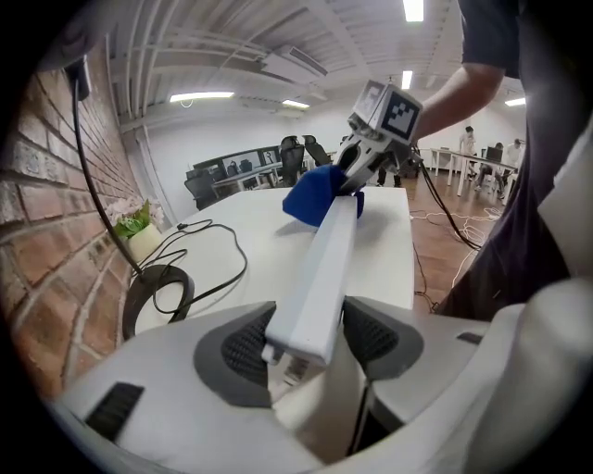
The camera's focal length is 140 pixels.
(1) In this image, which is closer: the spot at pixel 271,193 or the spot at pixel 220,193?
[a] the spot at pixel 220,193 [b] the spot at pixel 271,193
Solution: b
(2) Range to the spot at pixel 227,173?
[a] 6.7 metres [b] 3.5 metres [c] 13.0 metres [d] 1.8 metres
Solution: b
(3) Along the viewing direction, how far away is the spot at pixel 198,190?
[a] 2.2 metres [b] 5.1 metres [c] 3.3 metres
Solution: a
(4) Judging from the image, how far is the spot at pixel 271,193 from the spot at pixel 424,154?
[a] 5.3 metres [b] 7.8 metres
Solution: a
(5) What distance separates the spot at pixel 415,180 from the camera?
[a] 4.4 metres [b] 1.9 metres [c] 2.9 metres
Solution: c
